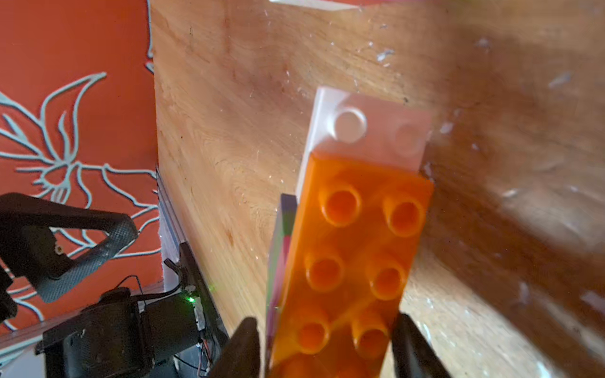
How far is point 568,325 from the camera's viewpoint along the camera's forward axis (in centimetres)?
8.3

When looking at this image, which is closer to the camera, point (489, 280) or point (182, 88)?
point (489, 280)

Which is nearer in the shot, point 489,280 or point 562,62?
point 562,62

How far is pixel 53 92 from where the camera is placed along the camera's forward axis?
20.41 inches

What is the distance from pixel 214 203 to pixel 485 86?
0.294 metres

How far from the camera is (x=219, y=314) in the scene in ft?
1.306

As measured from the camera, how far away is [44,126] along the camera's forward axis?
1.759 ft

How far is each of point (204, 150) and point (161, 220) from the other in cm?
38.9

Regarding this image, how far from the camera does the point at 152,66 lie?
56.1cm

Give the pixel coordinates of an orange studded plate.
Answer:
[353,277]

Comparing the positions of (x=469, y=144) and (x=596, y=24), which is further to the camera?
(x=469, y=144)

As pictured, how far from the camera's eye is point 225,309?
364 millimetres

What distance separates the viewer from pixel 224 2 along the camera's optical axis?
24.0cm

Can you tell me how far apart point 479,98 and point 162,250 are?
28.78 inches

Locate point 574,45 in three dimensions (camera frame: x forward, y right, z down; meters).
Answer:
(0.068, 0.064, -0.032)

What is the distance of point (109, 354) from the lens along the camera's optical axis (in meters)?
0.352

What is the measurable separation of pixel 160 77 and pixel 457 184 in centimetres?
50.1

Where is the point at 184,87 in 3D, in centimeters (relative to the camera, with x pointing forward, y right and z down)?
(37.9, -13.8, -11.3)
